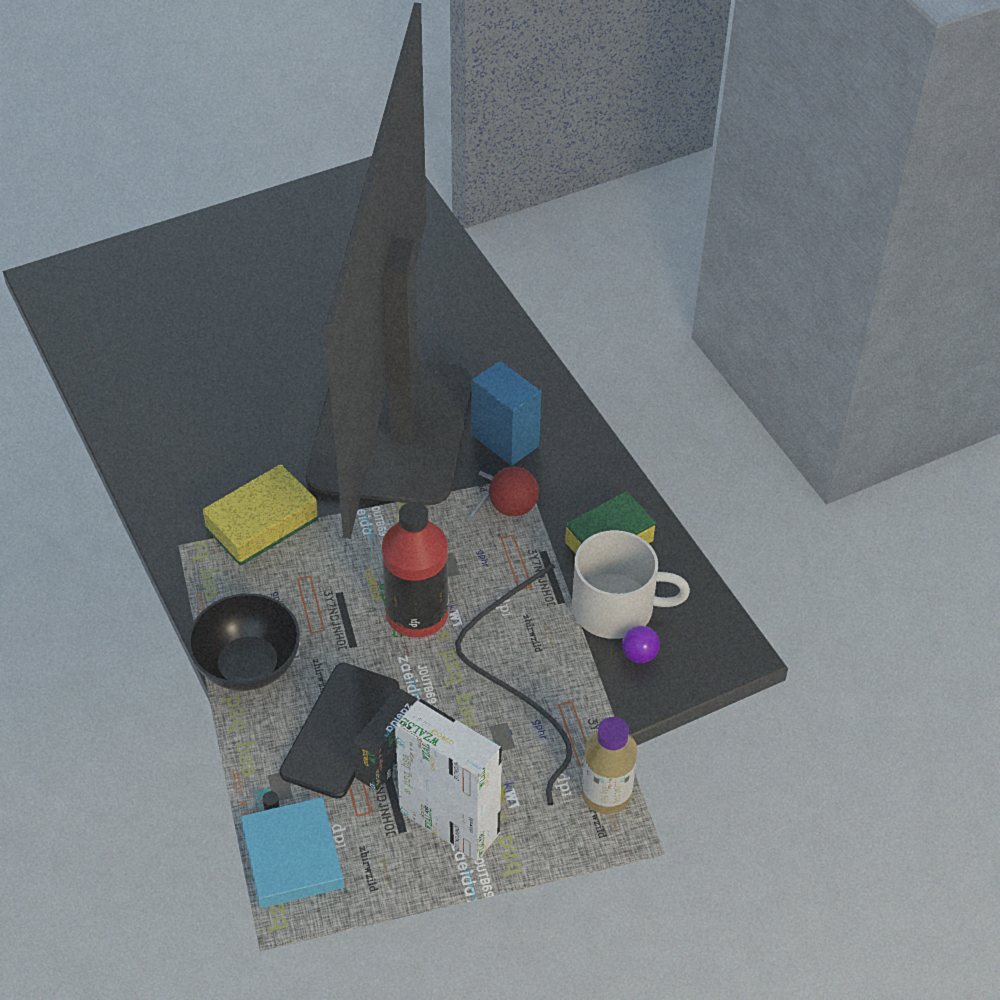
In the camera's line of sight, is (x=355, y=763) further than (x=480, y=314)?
No

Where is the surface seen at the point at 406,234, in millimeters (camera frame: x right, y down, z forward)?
(-107, -303, 2095)

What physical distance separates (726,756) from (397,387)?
111.3cm

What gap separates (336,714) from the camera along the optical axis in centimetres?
190.7

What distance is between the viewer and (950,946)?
2720 mm

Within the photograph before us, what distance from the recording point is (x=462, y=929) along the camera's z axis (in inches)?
107.38

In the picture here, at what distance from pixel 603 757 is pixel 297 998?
3.508 feet

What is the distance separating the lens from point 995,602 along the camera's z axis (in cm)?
313.1

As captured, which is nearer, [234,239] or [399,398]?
[399,398]

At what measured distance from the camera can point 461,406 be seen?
218.7cm

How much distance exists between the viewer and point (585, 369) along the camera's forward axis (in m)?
3.474

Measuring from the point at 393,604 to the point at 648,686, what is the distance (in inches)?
11.20

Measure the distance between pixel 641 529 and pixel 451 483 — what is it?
0.755 ft

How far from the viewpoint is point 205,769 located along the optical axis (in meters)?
2.899

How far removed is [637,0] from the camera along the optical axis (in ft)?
11.476

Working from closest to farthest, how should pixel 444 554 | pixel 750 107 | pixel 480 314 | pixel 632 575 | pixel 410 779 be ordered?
pixel 410 779
pixel 444 554
pixel 632 575
pixel 480 314
pixel 750 107

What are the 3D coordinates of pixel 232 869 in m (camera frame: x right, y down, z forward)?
(-0.406, 0.561, 2.787)
